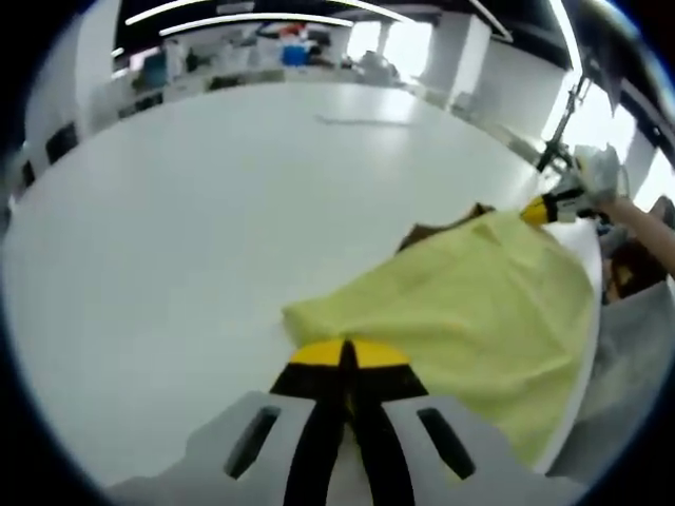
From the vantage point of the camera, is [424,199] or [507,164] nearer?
[424,199]

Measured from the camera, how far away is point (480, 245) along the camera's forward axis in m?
0.201

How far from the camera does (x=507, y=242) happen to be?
0.215 metres

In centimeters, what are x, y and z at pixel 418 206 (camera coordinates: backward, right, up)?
(-23.3, 7.8, 4.4)

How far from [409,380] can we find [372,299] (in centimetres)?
6.9

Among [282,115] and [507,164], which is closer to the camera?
[282,115]

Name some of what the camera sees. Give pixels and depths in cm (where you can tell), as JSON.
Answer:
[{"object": "pale yellow garment", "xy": [475, 306], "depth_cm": 14.6}, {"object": "stand", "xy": [558, 136]}, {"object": "white table", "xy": [179, 242], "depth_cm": 15.0}]

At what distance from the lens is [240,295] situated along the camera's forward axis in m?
0.134

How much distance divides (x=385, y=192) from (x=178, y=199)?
8.84 inches

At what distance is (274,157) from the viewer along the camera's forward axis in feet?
0.847

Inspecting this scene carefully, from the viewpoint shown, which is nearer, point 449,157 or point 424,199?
point 424,199

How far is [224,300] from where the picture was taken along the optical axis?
12.9 centimetres

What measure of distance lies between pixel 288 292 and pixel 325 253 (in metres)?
0.043

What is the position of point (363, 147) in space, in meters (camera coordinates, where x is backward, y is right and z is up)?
(-0.316, 0.026, 0.151)

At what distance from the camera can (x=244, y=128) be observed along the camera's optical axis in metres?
0.323

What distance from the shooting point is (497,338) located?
0.128 m

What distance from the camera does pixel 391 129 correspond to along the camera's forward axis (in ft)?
1.358

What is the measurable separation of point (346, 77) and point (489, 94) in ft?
10.621
